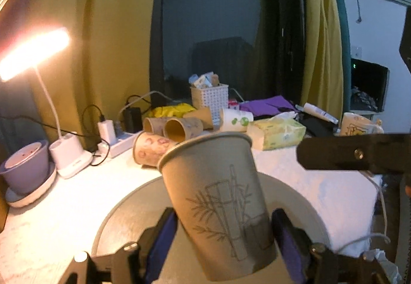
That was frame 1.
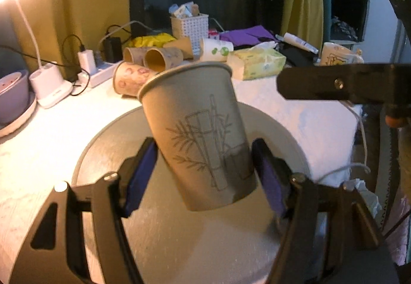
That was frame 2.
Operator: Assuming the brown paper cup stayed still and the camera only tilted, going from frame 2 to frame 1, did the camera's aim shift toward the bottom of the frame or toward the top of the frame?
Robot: Toward the top of the frame.
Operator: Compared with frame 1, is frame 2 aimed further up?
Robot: No.
